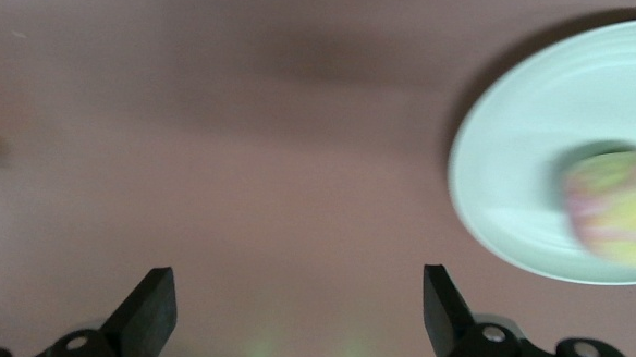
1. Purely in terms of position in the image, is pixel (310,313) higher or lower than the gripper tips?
lower
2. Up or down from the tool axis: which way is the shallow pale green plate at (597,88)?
up
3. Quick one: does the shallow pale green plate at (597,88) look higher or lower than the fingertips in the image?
higher
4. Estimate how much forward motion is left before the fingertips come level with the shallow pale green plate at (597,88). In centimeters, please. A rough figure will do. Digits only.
13
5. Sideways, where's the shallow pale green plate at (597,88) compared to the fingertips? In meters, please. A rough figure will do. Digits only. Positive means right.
+0.20
